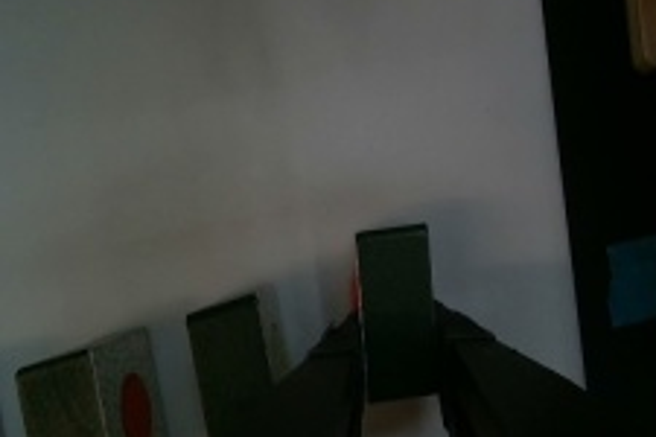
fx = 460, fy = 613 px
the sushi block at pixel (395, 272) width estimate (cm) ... 2.0
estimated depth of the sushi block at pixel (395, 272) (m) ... 0.122
